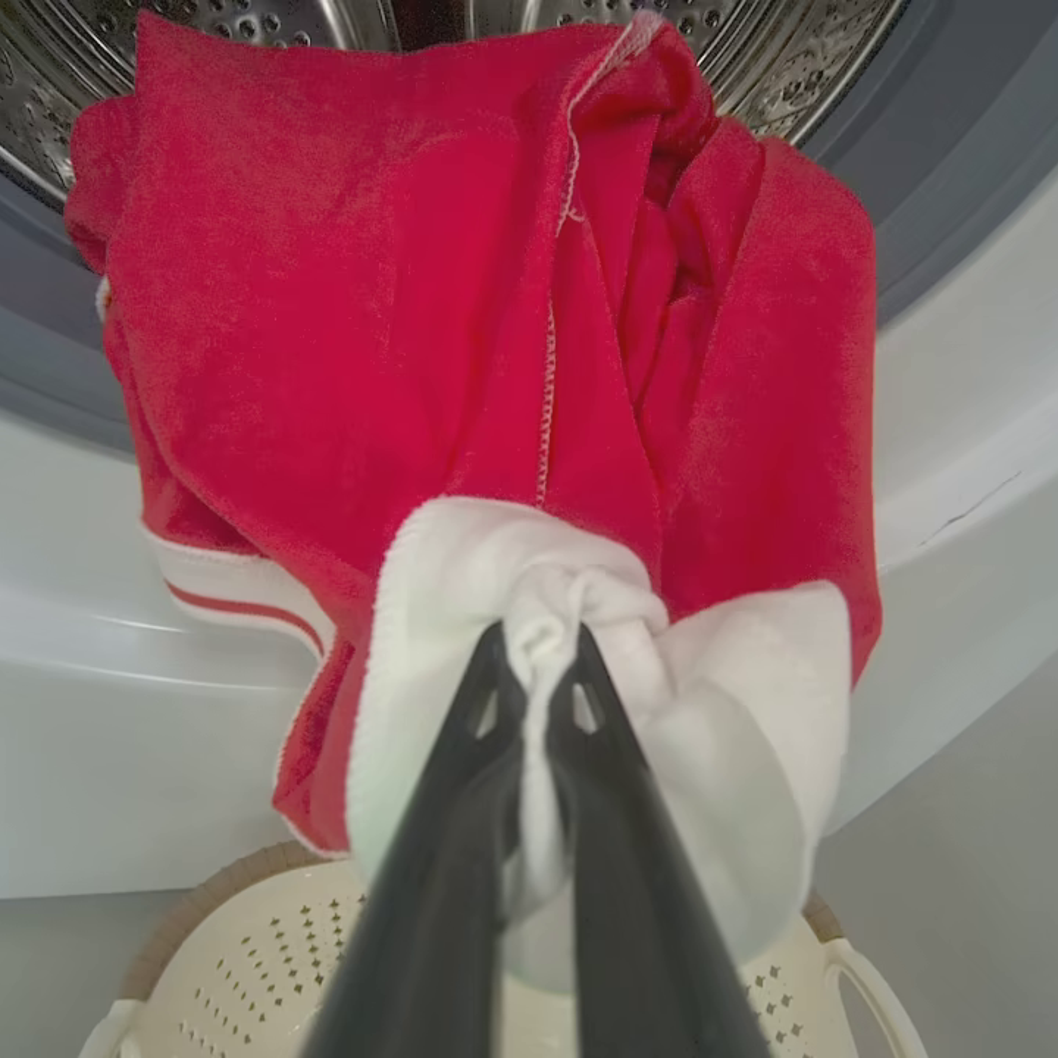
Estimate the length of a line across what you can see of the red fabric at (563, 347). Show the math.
Physical span ≈ 19.2 cm
Edges: (138, 458), (872, 267)
Span in the image = sqrt((872 - 138)^2 + (458 - 267)^2) = 758 px
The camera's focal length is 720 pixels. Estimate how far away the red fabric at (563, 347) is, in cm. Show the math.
Depth = focal length * physical span / span in the image = 720 * 19.2 / 758 = 18.2 cm
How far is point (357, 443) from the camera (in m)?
0.178
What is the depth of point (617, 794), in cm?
7.5
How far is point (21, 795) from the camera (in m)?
0.306
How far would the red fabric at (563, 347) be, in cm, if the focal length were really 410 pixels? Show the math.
Depth = focal length * physical span / span in the image = 410 * 19.2 / 758 = 10.4 cm
